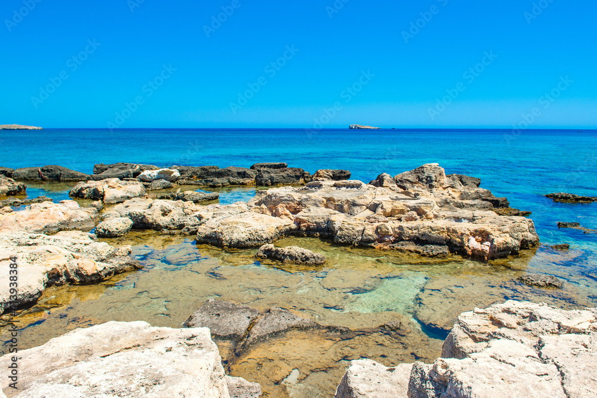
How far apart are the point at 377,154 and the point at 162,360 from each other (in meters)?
45.2

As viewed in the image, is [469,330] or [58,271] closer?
[469,330]

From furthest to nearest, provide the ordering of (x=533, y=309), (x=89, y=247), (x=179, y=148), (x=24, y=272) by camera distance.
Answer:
1. (x=179, y=148)
2. (x=89, y=247)
3. (x=24, y=272)
4. (x=533, y=309)

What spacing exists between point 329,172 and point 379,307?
1790cm

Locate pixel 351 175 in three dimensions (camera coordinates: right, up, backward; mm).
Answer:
(3977, 1733, -26844)

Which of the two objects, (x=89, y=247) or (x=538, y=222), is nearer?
(x=89, y=247)

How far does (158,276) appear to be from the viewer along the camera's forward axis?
22.9ft

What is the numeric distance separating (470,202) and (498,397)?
35.4 feet

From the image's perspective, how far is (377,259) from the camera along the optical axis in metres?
7.97

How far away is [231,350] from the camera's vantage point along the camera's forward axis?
177 inches

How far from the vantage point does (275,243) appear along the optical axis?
364 inches

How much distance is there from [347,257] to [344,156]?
3629 cm

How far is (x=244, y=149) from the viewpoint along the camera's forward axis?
54.3m

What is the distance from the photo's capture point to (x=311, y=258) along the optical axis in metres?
7.59

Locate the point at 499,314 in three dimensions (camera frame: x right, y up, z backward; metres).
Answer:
(1.94, -1.11, -3.47)

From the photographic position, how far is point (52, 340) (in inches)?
130

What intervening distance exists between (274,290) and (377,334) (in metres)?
2.12

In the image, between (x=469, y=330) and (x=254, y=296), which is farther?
(x=254, y=296)

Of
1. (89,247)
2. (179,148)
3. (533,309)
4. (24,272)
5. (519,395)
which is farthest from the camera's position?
(179,148)

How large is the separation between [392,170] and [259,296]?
82.7 feet

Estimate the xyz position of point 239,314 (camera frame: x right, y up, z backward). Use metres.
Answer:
(-0.85, -1.66, -5.21)

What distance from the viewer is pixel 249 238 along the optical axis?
8.84m

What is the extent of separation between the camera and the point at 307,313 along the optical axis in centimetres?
542
